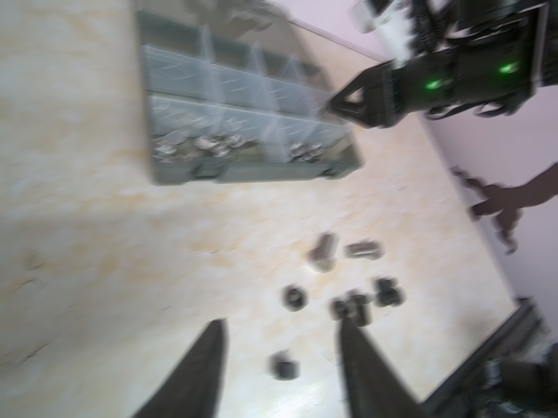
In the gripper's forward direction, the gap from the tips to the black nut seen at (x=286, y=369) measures 7.1 cm.
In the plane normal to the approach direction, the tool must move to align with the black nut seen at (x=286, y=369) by 0.9 cm right and 15.1 cm down.
